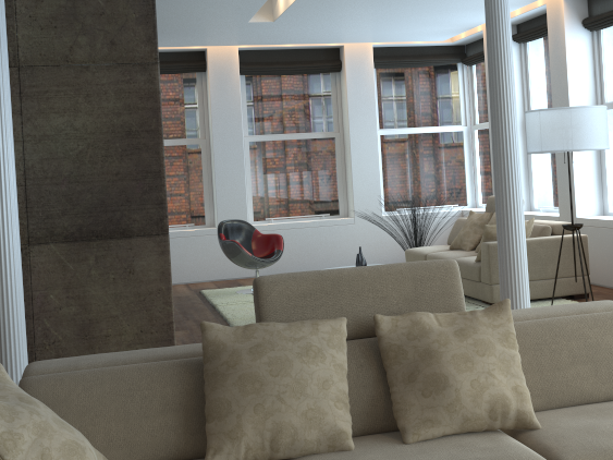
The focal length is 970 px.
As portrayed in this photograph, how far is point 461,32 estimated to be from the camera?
39.7 feet

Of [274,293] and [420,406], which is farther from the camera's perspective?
[274,293]

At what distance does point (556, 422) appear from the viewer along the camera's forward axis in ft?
11.0

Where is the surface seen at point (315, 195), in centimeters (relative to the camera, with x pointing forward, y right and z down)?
(1319, 12, -47)

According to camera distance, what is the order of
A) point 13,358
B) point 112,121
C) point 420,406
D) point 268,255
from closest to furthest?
point 420,406 → point 13,358 → point 112,121 → point 268,255

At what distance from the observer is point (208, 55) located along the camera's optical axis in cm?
1249

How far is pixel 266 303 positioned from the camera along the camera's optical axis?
3.51 m

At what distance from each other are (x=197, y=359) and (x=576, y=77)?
24.6 ft

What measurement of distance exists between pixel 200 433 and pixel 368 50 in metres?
10.2

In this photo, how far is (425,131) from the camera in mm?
13443

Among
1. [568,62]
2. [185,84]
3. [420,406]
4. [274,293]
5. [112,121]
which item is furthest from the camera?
[185,84]

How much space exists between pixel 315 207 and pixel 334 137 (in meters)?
0.99

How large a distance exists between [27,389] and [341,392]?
102 centimetres

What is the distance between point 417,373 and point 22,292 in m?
2.78

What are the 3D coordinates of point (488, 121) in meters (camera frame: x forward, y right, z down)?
(13.05, 2.49, -1.48)

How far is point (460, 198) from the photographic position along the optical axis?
13600 millimetres

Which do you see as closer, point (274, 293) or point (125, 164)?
point (274, 293)

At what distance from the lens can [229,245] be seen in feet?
35.3

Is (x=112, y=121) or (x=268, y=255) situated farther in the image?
(x=268, y=255)

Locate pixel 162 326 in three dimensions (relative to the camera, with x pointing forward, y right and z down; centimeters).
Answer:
(578, -83, 56)

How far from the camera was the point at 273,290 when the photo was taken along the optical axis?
352 cm

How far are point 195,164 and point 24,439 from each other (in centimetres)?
1020

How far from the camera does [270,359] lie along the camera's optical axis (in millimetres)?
3269
